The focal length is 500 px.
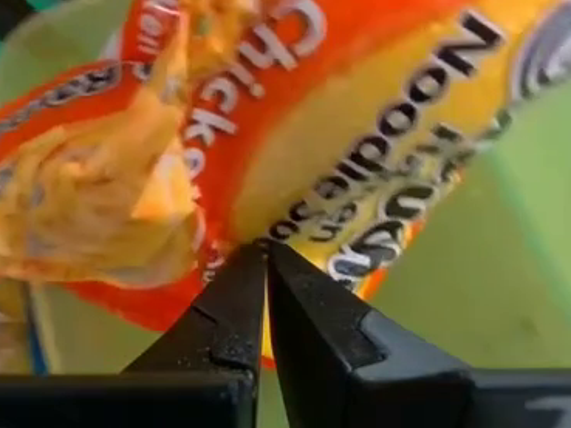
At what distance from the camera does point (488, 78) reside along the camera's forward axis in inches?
3.20

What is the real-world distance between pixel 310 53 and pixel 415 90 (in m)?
0.018

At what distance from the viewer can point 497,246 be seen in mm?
156

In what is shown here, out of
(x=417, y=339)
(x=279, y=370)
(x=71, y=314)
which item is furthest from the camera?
(x=71, y=314)

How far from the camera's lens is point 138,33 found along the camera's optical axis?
0.265 ft

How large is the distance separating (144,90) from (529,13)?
2.33 inches

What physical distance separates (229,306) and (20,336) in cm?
9.3

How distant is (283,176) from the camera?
92 mm

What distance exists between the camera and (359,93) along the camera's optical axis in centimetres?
8.1

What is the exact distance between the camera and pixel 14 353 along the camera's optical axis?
0.439 ft

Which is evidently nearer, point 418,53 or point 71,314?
point 418,53

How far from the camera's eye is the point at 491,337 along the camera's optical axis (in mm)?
152

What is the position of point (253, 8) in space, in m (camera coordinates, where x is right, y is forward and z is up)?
(-0.005, 0.075, 0.031)

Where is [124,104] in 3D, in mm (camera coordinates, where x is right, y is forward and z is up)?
(-27, 82, 19)

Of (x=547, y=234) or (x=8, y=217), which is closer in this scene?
(x=8, y=217)

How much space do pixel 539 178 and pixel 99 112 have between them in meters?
0.132

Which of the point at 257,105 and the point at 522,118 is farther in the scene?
the point at 522,118

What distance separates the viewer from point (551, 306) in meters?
0.153

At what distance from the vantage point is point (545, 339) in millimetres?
152

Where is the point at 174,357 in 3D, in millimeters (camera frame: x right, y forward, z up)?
(-14, 61, -17)

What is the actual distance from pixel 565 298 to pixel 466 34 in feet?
0.345

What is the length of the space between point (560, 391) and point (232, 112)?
2.45 inches

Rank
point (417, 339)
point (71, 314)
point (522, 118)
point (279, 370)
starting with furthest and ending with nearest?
1. point (522, 118)
2. point (71, 314)
3. point (279, 370)
4. point (417, 339)
